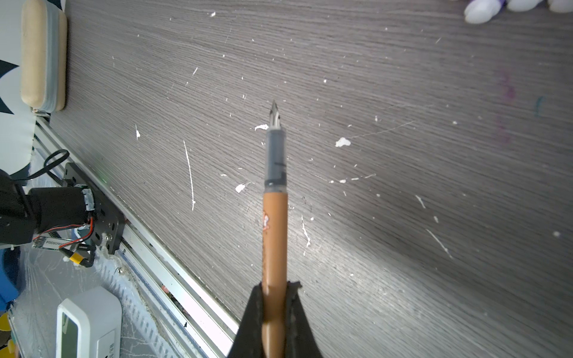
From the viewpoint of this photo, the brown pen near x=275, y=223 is 87 millimeters away.
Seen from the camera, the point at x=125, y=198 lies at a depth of 300 millimeters.
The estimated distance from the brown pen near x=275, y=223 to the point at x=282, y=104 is 125 millimeters.
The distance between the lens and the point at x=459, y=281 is 127 millimeters.
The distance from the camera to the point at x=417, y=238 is 136 millimeters.
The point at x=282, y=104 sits 181 millimeters from the camera.
